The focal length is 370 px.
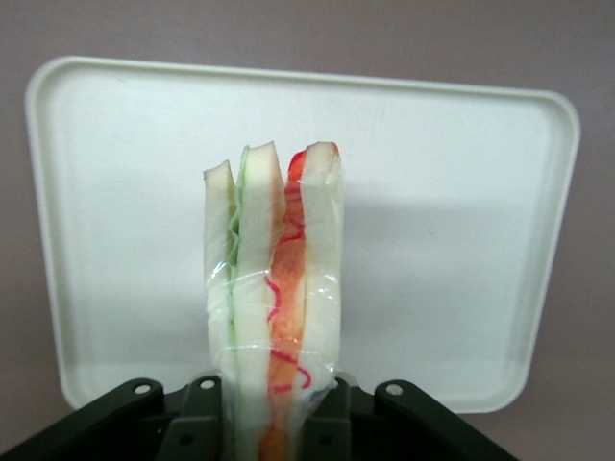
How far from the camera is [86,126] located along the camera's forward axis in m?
0.25

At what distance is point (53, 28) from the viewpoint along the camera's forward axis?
0.24 metres

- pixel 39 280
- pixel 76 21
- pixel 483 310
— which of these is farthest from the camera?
pixel 483 310

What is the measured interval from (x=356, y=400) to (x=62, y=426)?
8.1 cm

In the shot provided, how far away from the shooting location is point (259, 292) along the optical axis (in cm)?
11.1

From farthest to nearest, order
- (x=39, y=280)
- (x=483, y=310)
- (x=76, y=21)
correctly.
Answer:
(x=483, y=310) → (x=39, y=280) → (x=76, y=21)

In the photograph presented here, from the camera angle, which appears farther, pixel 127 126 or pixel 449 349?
pixel 449 349

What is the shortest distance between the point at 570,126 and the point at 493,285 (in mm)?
138

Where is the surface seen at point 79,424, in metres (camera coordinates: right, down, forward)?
(-0.061, 0.050, 0.098)

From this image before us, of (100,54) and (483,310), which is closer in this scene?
(100,54)

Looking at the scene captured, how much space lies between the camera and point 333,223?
117 mm

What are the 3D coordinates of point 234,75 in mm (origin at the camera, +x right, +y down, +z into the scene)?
(-51, -109, 252)

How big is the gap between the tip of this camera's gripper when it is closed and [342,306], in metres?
0.14

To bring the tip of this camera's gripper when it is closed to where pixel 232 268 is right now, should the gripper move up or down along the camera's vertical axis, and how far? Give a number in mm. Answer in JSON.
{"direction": "up", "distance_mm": 42}

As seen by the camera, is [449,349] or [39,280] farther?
[449,349]

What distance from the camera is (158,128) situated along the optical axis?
0.836ft

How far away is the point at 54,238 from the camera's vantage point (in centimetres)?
26.6

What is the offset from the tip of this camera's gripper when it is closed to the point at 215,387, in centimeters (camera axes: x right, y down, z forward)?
(-1.7, -0.5, -4.7)

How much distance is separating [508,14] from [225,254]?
27.5cm

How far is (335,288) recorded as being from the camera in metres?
0.11

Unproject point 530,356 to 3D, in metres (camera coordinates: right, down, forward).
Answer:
(0.198, 0.109, 0.332)

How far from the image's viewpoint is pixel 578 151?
29.2cm

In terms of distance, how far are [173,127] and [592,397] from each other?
1.431 feet

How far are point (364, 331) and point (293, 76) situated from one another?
0.20 m

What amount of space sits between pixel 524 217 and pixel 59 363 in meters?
0.39

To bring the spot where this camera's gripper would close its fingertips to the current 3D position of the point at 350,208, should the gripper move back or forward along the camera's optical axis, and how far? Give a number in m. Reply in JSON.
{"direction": "forward", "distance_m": 0.119}

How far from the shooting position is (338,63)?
258mm
